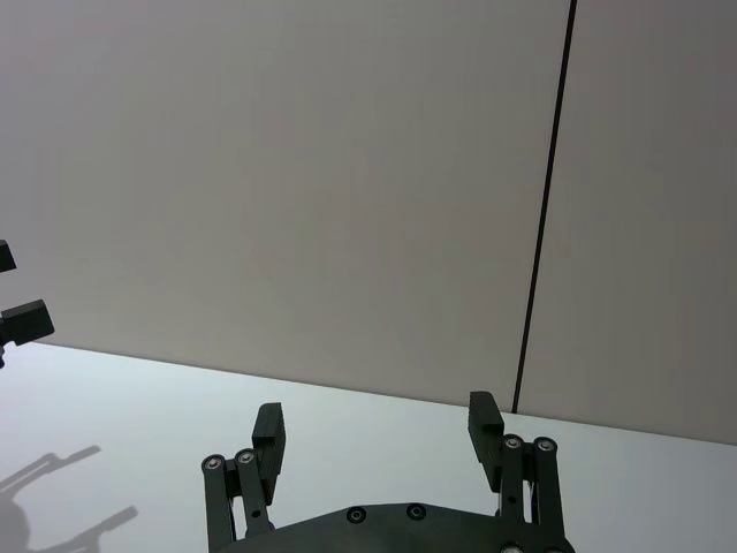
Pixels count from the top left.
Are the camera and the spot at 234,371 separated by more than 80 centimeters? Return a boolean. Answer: False
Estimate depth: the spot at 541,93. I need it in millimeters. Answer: About 321 millimeters from the camera.
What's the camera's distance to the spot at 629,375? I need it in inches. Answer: It's 14.9 inches away.
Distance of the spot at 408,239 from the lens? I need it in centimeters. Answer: About 38.8 centimeters from the camera.
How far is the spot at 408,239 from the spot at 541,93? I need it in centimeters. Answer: roughly 14.8 centimeters
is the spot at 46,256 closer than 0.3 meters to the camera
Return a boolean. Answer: False
